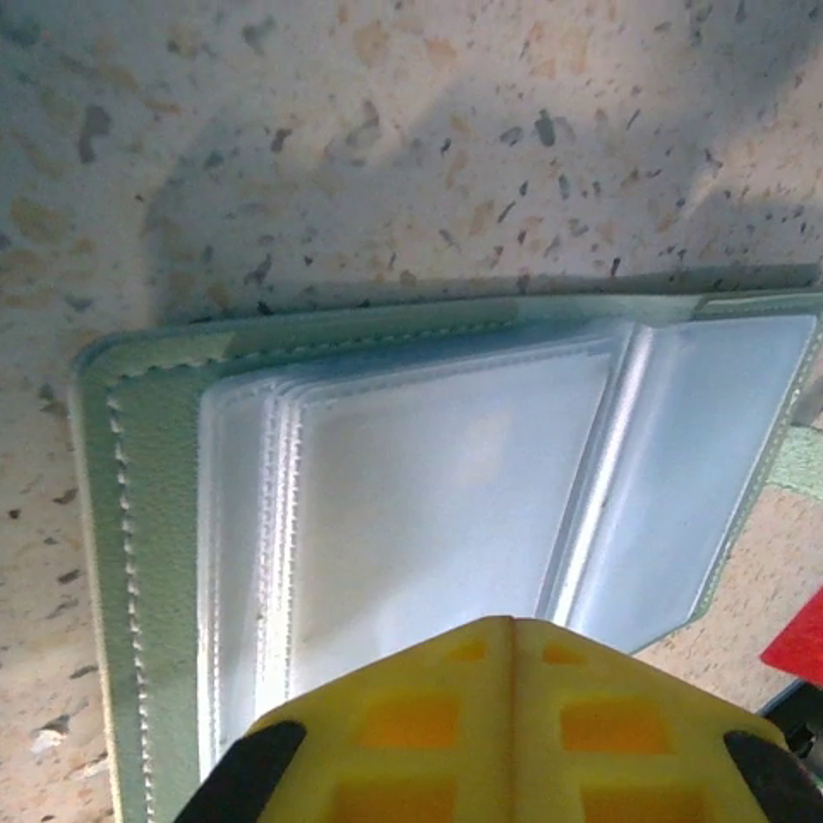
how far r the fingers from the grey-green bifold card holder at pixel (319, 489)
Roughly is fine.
4 cm
